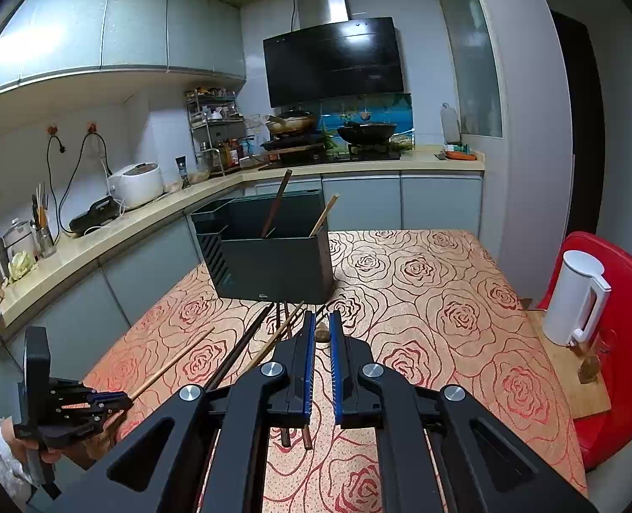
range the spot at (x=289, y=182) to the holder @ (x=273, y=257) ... 37 in
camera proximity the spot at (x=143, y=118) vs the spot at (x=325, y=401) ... the spot at (x=325, y=401)
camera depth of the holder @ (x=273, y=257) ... 15 in
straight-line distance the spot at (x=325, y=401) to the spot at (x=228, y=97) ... 73 in
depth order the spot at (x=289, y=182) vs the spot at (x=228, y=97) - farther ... the spot at (x=228, y=97)
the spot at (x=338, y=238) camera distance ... 24 in
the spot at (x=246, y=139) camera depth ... 65 in
